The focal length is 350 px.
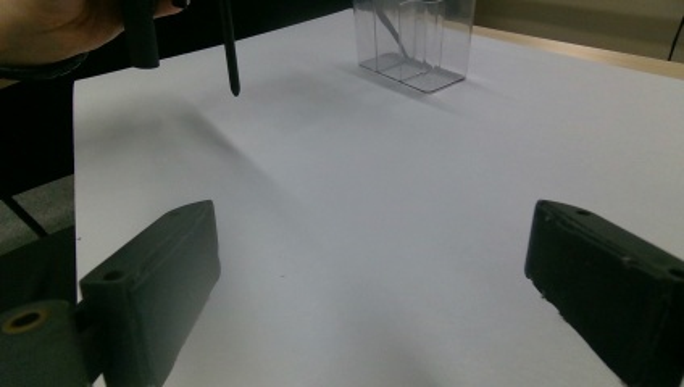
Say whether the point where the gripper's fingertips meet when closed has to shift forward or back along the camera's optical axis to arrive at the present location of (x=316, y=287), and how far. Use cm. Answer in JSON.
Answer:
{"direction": "forward", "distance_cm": 7.5}

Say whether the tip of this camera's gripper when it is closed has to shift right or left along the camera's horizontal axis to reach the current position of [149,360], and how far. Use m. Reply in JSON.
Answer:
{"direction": "left", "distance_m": 0.038}

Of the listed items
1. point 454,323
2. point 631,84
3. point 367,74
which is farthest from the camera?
point 367,74

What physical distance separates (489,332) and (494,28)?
159.2 cm

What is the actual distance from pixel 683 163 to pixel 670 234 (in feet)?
0.252

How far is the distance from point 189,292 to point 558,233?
78 mm

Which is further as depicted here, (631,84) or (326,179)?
(631,84)

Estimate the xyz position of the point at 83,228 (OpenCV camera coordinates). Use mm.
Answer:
(-186, 25, 250)

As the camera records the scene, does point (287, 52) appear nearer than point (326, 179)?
No

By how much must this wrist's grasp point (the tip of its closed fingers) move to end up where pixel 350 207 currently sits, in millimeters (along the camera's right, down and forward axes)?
(-3, 3, 121)

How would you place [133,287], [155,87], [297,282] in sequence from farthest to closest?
[155,87] > [297,282] > [133,287]

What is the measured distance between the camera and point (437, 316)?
0.542ft

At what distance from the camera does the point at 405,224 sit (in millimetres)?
214

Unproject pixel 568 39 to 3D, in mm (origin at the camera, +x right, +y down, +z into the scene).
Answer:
(825, -557, 1263)

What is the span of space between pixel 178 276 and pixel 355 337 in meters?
0.119

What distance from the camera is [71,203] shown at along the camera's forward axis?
138.6 centimetres

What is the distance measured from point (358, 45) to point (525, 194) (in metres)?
0.274

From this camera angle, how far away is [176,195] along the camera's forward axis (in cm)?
26.7

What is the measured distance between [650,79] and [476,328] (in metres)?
0.325

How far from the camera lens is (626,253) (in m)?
0.061

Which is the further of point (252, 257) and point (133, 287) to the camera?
point (252, 257)

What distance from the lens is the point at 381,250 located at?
201 millimetres

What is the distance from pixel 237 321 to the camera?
17.7 centimetres

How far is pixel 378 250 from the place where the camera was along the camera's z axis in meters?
0.201

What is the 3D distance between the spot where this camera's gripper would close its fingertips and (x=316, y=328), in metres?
0.084

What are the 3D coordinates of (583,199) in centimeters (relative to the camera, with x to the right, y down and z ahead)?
(14.8, 0.4, 21.4)

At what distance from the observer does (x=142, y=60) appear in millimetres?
309
